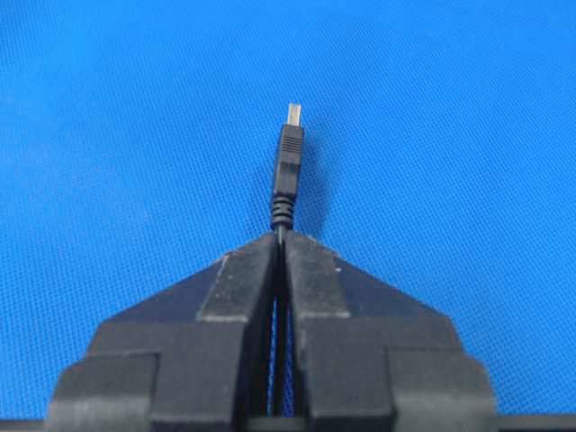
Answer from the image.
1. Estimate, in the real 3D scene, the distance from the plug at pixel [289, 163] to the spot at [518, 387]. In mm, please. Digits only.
88
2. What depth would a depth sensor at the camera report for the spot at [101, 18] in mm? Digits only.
234
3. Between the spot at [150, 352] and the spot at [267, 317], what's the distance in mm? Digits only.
53
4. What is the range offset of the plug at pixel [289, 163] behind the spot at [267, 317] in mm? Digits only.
27
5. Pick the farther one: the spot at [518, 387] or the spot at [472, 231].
spot at [472, 231]
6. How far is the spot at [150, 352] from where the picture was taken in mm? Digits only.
82
